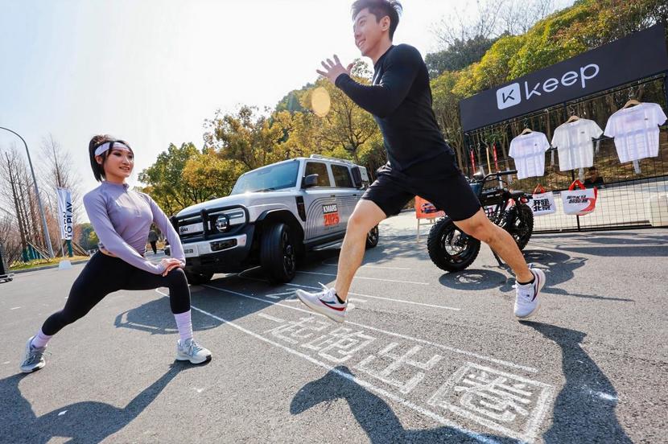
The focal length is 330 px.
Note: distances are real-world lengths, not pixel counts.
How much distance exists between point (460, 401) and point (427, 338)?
795mm

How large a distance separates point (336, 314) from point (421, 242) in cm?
546

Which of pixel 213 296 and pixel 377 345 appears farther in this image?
pixel 213 296

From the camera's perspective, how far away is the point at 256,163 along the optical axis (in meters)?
22.6

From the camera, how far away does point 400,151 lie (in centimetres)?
232

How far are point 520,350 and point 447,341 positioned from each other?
0.45m

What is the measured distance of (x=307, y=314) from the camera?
3.39 meters

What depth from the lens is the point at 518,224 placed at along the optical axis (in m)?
4.82

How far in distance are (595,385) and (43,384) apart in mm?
3571

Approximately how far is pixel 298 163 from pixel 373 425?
4840 millimetres

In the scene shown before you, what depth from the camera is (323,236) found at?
19.8 feet

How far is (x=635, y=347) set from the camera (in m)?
1.99

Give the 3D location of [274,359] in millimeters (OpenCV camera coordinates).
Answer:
(-434, 993, 2420)

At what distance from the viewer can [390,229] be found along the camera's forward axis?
1102cm

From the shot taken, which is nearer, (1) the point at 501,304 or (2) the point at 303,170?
(1) the point at 501,304

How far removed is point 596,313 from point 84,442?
11.2 ft

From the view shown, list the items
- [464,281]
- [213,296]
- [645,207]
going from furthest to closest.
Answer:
[645,207], [213,296], [464,281]

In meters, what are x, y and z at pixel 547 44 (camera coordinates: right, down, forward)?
(12.06, -10.02, 18.88)

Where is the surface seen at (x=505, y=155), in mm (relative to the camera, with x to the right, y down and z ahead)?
(11722, -4551, 22922)

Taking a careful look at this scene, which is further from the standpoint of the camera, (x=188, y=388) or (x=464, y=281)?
(x=464, y=281)

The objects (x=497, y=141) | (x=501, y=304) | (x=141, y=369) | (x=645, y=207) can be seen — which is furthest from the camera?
(x=497, y=141)

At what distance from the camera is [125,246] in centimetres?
226

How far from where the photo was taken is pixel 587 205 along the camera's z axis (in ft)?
18.1
